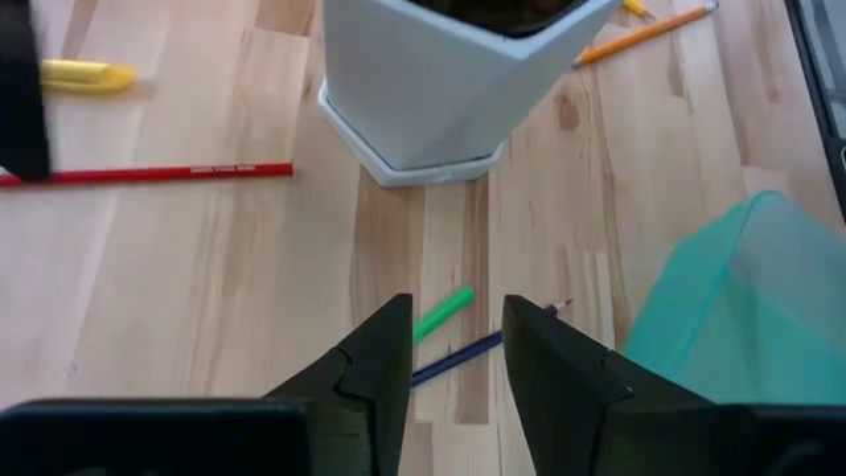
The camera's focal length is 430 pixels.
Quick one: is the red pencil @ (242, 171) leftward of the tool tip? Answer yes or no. Yes
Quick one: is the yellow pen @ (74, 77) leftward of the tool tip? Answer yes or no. Yes
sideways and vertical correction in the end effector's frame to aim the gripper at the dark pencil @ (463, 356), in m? Move the gripper 0.012 m right and 0.096 m down.
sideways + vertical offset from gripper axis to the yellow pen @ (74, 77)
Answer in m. To line the gripper up with the yellow pen @ (74, 77) in its own frame, it should move 0.220 m left and 0.061 m up.
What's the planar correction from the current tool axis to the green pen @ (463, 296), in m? To center the green pen @ (463, 296) on the tool axis, the gripper moves 0.012 m right and 0.065 m down.
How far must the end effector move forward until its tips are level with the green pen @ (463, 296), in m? About 0.138 m along the axis.
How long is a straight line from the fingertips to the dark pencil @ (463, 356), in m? Approximately 0.154 m.
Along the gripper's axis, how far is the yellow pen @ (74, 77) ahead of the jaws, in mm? The yellow pen @ (74, 77) is 173 mm ahead.
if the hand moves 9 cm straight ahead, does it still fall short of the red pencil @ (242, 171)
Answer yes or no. Yes
